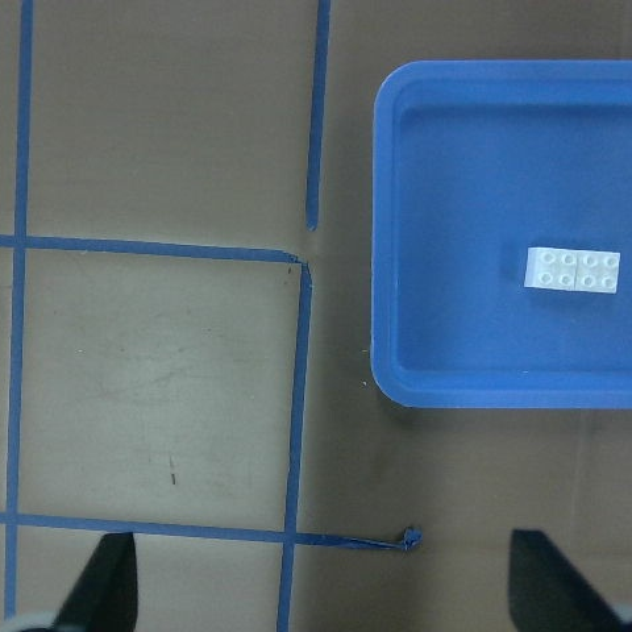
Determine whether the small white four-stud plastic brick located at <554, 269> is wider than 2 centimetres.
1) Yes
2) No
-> 1)
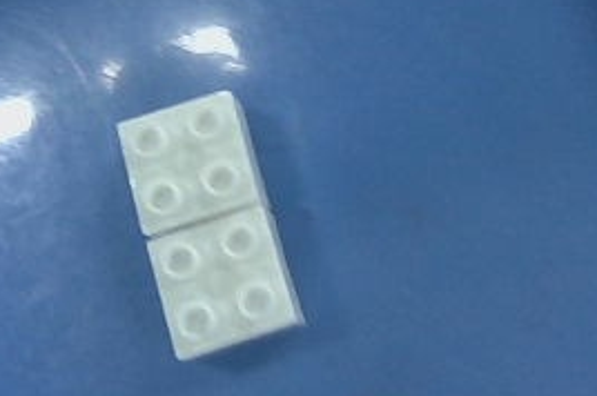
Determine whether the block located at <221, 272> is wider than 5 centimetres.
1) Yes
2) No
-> 2)
